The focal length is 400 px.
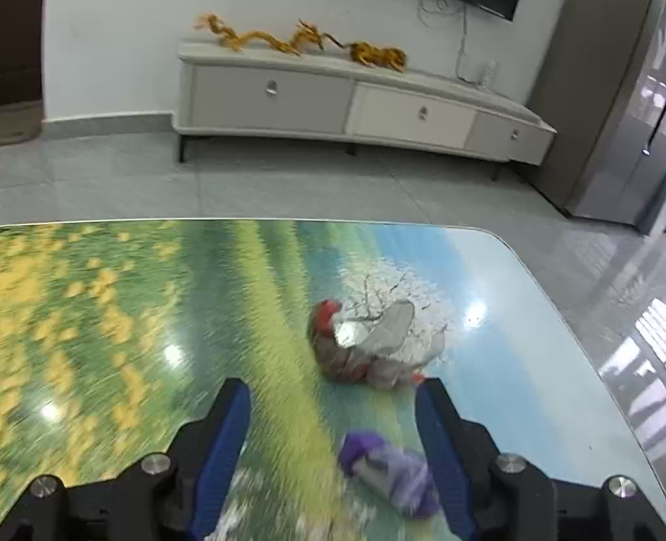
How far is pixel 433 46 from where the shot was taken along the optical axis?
5.332 ft

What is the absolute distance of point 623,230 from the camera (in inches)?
80.10

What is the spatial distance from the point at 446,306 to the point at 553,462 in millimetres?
162

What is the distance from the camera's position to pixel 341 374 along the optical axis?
0.250 meters

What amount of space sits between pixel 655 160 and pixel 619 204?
15.37 inches

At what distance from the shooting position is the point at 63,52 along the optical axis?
3.744ft

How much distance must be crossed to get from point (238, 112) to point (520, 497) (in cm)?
143.2

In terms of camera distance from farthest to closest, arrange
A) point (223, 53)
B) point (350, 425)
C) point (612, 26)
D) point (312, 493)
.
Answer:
1. point (612, 26)
2. point (223, 53)
3. point (350, 425)
4. point (312, 493)

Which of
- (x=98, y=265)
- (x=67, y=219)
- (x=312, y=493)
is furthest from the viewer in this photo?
(x=67, y=219)

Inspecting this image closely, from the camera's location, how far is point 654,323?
1.319m

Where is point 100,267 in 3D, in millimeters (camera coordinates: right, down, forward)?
(-187, -3, 283)

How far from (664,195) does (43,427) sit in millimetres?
3012

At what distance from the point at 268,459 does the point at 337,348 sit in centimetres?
8.0

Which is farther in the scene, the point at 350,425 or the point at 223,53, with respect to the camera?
the point at 223,53

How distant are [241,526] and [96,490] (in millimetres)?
134

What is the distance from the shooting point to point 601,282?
4.695 feet

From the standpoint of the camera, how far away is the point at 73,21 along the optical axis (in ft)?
3.511

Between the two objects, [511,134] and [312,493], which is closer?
[312,493]

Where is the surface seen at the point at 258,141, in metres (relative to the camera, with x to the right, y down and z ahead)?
(-0.313, -0.544, 1.608)

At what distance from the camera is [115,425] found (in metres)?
0.195

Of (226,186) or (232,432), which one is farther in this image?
(226,186)

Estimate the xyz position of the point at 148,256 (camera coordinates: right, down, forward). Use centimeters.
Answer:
(-15.2, -1.2, 30.5)

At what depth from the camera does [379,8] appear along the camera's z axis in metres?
1.436
